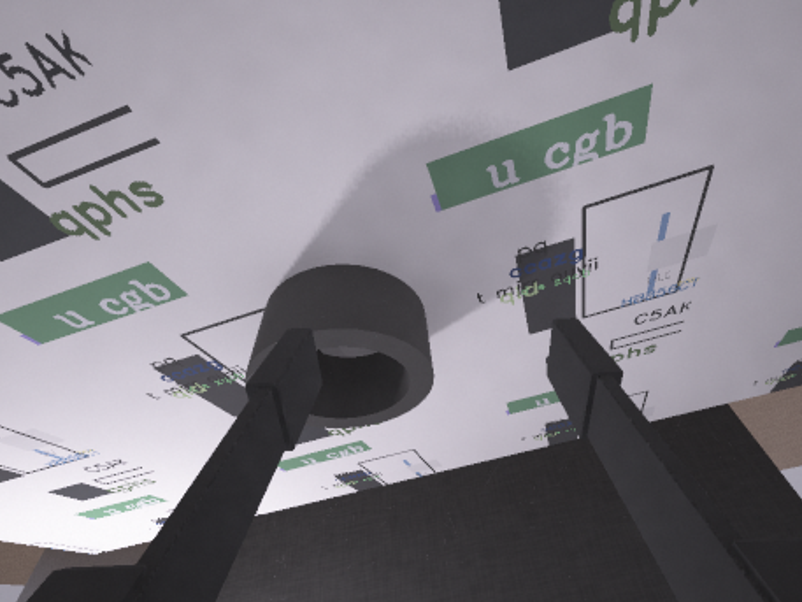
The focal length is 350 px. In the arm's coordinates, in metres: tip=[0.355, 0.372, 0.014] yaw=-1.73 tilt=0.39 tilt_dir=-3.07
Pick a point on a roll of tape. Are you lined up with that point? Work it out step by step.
Roll of tape: pixel (353, 322)
Spot straight below the gripper: (414, 225)
Offset right in the image ≈ -0.035 m
Offset up in the image ≈ -0.024 m
Image right, in the arm's axes = (cos(yaw), sin(yaw)) = (cos(-1.73), sin(-1.73)) = (-0.159, -0.987)
Image up, in the arm's axes = (-sin(yaw), cos(yaw)) = (0.987, -0.159)
Move = offset right × image right + offset up × image up = -0.035 × (-0.159, -0.987) + (-0.024) × (0.987, -0.159) = (-0.018, 0.038) m
New position = tip + move = (0.355, 0.372) + (-0.018, 0.038) = (0.337, 0.410) m
Distance to move = √((-0.018)² + 0.038²) = 0.042 m
Lined up (within 0.02 m)? 0.042 ≥ 0.02, so no
